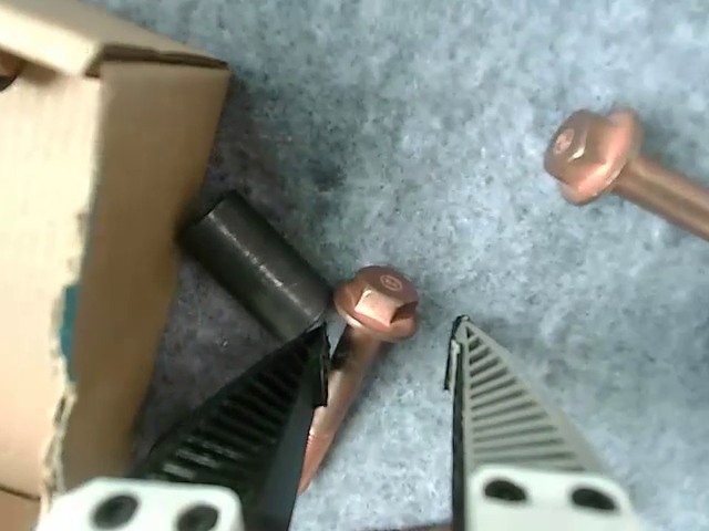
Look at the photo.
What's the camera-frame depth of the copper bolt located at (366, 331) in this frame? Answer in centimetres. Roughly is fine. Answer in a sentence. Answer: Measured from the camera, the copper bolt located at (366, 331) is 11 cm away.
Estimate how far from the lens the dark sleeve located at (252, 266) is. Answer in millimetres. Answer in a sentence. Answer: From where the picture was taken, the dark sleeve located at (252, 266) is about 112 mm away.
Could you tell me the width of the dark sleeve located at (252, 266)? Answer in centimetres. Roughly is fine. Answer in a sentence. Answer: Measured across, the dark sleeve located at (252, 266) comes to 2 cm.
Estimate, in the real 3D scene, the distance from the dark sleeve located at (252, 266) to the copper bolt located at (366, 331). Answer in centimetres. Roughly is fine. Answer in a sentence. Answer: The direct distance between the dark sleeve located at (252, 266) and the copper bolt located at (366, 331) works out to 3 cm.
